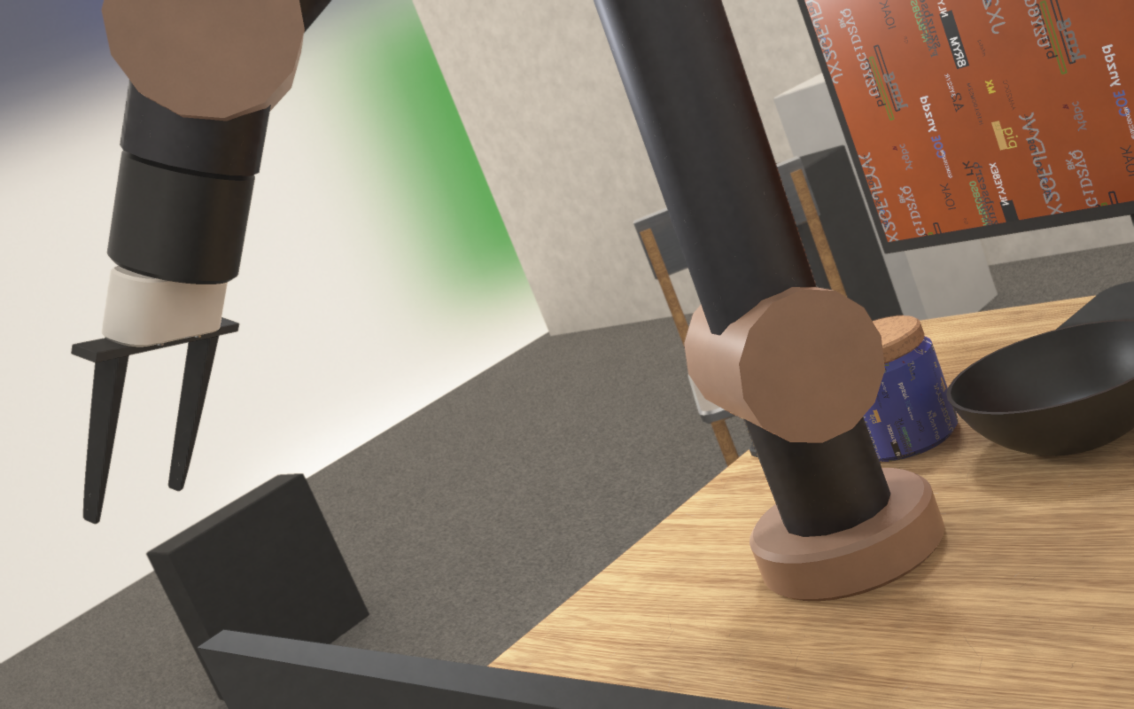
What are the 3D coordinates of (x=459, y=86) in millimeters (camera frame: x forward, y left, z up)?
(6212, 544, 1355)

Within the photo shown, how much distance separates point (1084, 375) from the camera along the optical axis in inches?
36.63

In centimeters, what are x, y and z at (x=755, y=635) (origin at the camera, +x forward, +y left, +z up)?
(79.2, -12.1, -18.1)

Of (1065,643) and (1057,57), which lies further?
(1057,57)

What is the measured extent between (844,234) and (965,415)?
2337 mm

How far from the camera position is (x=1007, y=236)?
14.685 ft

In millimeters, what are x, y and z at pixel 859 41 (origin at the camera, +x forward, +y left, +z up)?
(1120, -267, 286)

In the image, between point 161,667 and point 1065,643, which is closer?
point 1065,643

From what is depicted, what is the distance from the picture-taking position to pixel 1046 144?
3.379ft

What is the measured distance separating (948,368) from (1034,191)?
175mm

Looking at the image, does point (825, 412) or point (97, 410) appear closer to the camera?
point (97, 410)

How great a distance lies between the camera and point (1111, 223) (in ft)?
13.75

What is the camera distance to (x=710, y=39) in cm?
74.2

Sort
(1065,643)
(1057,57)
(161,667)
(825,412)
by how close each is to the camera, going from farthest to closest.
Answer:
(161,667)
(1057,57)
(825,412)
(1065,643)

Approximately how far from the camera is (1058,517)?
0.79m

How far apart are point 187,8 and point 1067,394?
683mm

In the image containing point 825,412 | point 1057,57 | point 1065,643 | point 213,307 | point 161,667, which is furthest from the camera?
point 161,667

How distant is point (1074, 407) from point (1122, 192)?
0.28 meters

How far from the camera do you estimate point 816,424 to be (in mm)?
771

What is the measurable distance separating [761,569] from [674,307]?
214.8 cm

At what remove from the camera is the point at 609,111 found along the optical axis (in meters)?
5.58

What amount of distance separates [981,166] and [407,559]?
10.261ft

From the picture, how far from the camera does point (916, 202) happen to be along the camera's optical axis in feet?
3.78
